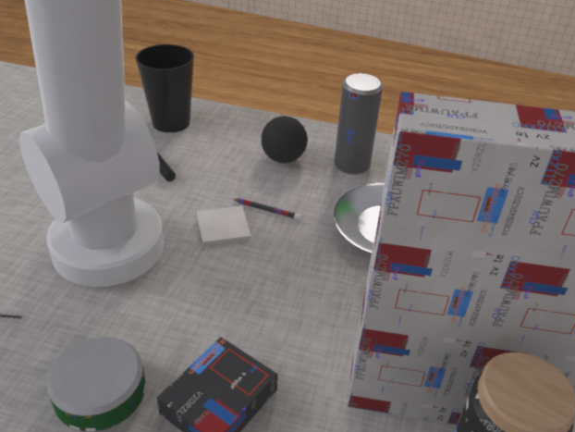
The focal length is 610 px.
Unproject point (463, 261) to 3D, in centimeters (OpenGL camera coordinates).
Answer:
(12.7, -3.3, -43.5)

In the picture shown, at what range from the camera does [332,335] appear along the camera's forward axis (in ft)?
2.098

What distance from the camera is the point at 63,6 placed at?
46.6cm

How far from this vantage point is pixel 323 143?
91.8 centimetres

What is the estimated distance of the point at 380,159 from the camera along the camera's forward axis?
892 millimetres

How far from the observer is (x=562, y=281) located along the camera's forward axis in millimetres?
432

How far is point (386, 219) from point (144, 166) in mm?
306

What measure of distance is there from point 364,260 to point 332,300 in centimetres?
7.8

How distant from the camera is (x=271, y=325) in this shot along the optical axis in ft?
2.122

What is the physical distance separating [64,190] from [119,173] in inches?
2.28

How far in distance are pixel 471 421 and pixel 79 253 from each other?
0.444 meters

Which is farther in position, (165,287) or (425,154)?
(165,287)

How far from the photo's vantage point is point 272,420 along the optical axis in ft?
1.841

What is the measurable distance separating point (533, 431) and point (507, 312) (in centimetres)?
9.5

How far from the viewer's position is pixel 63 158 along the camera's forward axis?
579 mm

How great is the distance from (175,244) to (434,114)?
0.425 meters

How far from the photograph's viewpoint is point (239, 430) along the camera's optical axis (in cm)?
54.8

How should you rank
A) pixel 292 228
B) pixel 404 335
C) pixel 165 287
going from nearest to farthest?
pixel 404 335
pixel 165 287
pixel 292 228

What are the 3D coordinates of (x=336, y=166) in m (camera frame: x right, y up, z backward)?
(0.069, 0.071, -0.865)

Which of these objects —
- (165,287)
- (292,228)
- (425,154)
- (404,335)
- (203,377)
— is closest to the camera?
(425,154)

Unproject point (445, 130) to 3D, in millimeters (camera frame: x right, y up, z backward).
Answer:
(99, 53, -379)

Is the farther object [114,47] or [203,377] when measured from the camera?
[203,377]
